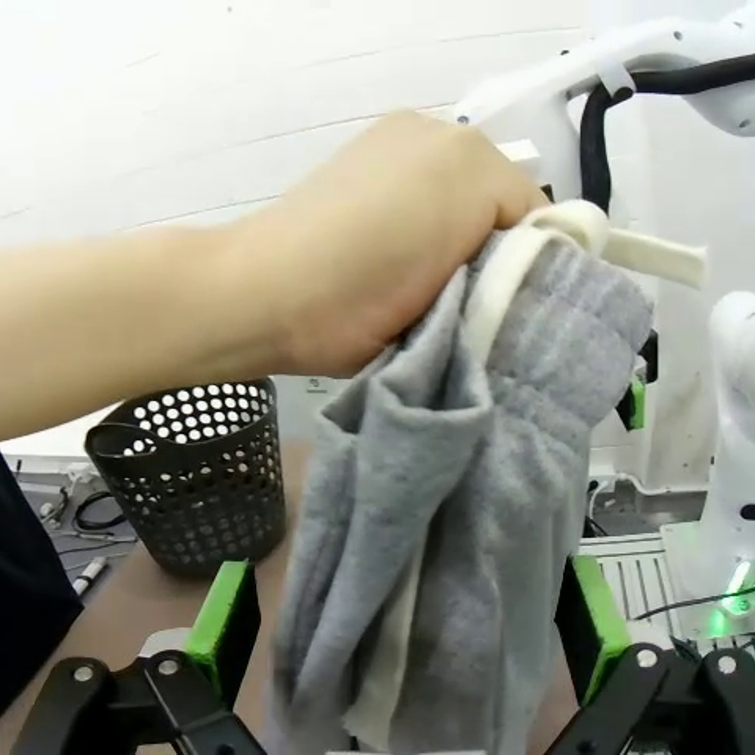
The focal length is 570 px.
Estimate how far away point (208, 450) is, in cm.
60.6
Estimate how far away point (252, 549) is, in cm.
69.5
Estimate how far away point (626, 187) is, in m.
1.413
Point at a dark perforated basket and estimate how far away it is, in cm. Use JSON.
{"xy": [187, 456], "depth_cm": 59.2}
